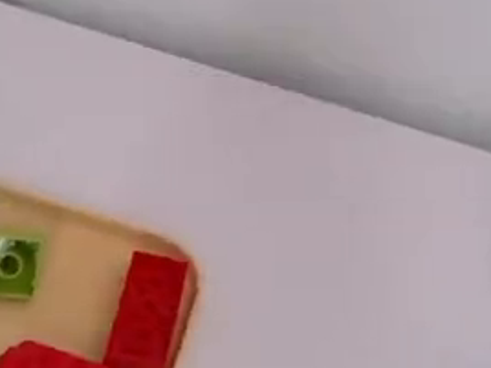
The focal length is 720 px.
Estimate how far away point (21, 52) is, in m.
0.522
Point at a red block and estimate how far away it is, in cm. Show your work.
Location: (140, 337)
Opposite edges: (118, 310), (174, 322)
Size in the image = sqrt((174 - 118)**2 + (322 - 310)**2) = 57 px
Physical size ~ 2.9 cm
Depth = focal length * physical size / size in the image = 720 * 2.9 / 57 = 36.6 cm
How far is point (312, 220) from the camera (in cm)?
47.4
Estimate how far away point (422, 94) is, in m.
0.565
